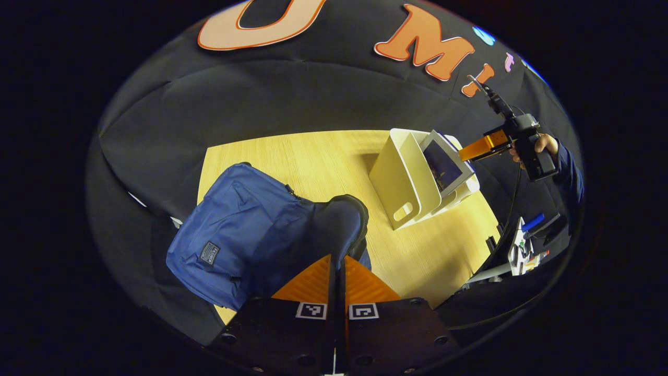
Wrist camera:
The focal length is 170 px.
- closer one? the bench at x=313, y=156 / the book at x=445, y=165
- the book
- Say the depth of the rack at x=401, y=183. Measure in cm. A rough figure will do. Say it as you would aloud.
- thirty-nine centimetres
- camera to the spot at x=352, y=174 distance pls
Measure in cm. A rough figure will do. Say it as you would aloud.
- fifty-four centimetres
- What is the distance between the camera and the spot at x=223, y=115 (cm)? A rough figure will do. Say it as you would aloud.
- thirty-seven centimetres
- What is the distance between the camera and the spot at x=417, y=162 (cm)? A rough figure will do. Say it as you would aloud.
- forty-two centimetres
